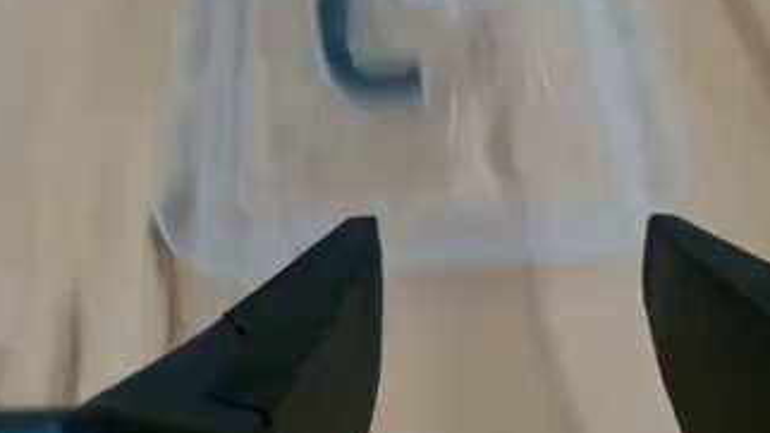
the lid located at (395, 39) offset from the fingertips along pointing direction	24 centimetres
the lid located at (395, 39) sideways correction	left: 3 centimetres
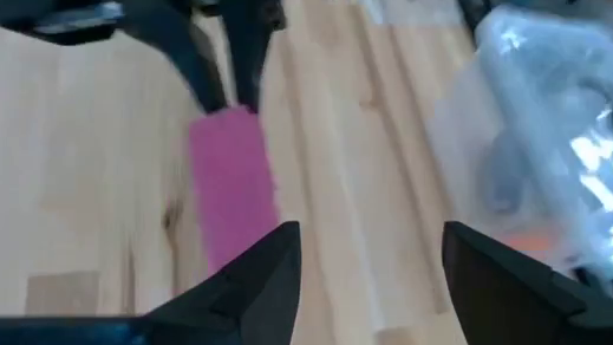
the roll located at (234, 186) offset from the fingertips along pointing direction	8 centimetres
the roll located at (234, 186) sideways correction	left: 6 centimetres
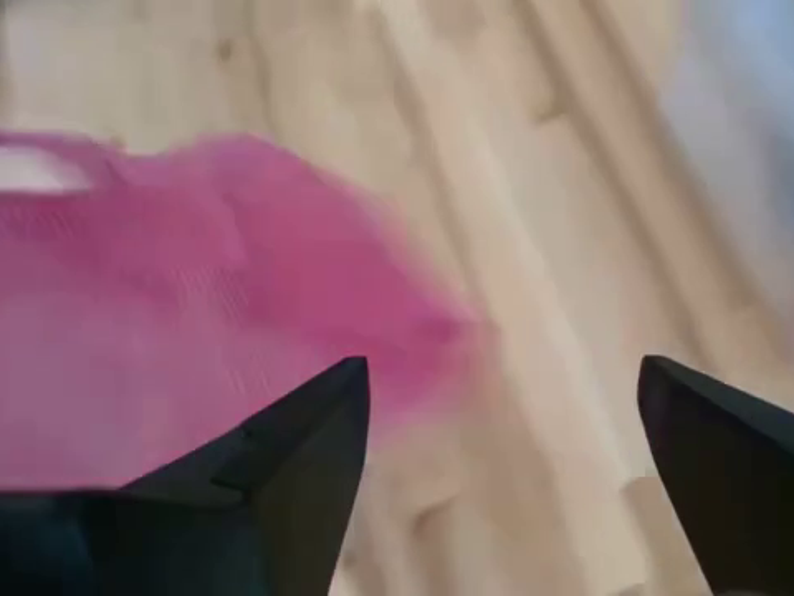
the bandage located at (164, 323) offset from the fingertips along pointing direction	24 centimetres
the bandage located at (164, 323) sideways correction	left: 21 centimetres
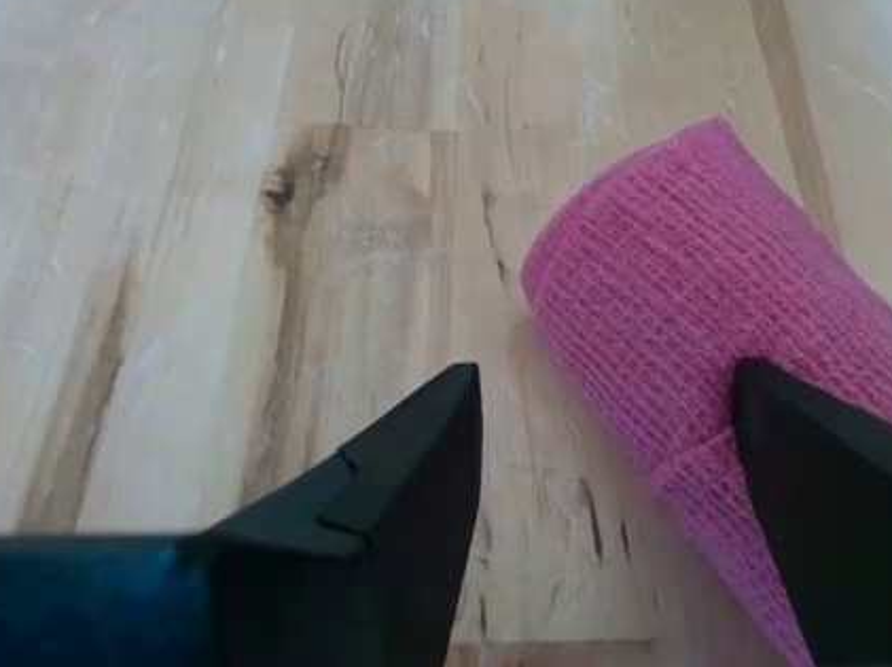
the bandage located at (721, 312) sideways correction	right: 2 centimetres
